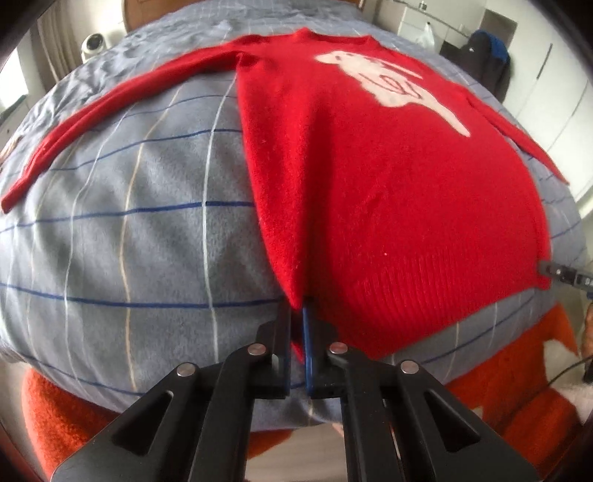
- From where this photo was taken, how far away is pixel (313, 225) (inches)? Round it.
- That's 4 in.
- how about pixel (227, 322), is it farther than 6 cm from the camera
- yes
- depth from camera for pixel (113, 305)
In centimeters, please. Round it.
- 9 cm.
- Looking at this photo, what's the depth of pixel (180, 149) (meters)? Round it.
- 0.12 m from the camera.
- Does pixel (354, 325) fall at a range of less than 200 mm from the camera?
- yes
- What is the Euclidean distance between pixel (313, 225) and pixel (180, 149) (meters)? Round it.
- My estimate is 0.09 m.
